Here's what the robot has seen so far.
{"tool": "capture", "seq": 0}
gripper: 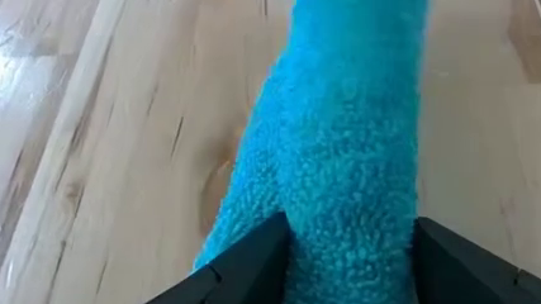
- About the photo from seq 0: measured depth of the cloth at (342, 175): 10.1 centimeters.
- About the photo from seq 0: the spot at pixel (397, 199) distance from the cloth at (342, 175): 1.5 centimeters.
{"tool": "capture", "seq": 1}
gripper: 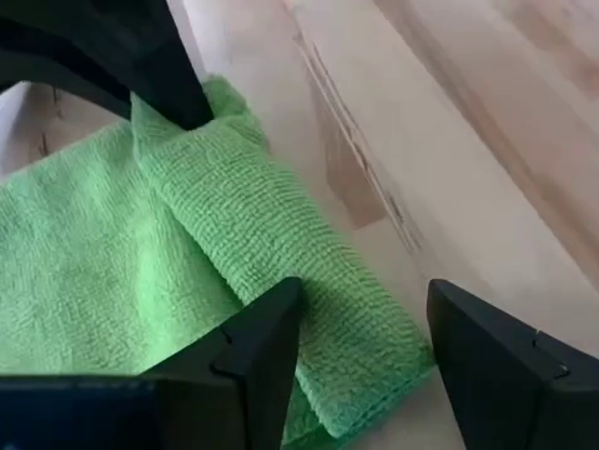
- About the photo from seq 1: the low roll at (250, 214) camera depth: 12.0 centimeters.
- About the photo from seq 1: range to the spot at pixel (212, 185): 12.6 centimeters.
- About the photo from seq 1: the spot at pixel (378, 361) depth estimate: 10.1 centimeters.
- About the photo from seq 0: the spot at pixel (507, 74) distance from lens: 12.8 centimeters.
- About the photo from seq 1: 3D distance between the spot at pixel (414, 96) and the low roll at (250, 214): 8.6 centimeters.
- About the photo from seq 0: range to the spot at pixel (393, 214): 9.7 centimeters.
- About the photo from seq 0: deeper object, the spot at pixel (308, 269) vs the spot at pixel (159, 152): The spot at pixel (159, 152).
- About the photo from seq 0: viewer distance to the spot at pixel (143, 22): 16.4 centimeters.
